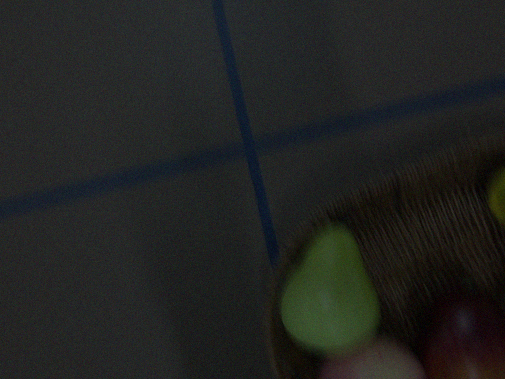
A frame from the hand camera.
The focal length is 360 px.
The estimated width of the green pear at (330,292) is 70 mm.
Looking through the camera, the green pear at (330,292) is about 265 mm away.
